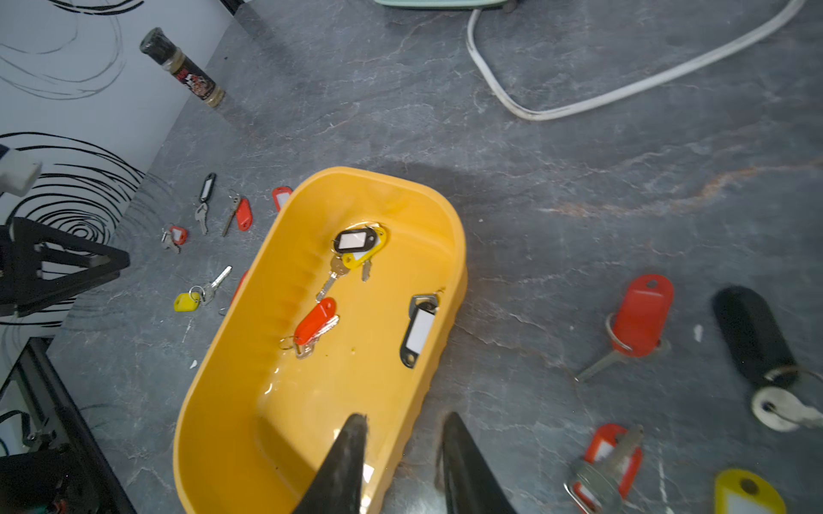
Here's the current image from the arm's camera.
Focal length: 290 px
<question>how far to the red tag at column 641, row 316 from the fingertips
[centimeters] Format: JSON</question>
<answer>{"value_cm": 15.5}</answer>
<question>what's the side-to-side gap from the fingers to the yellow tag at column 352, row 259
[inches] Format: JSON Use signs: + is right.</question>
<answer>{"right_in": -1.9}</answer>
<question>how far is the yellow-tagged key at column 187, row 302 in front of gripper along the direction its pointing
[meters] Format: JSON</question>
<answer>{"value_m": 0.232}</answer>
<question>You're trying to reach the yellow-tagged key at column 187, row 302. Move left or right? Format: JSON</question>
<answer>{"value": "left"}</answer>
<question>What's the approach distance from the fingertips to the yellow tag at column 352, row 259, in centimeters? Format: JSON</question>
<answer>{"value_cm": 17.6}</answer>
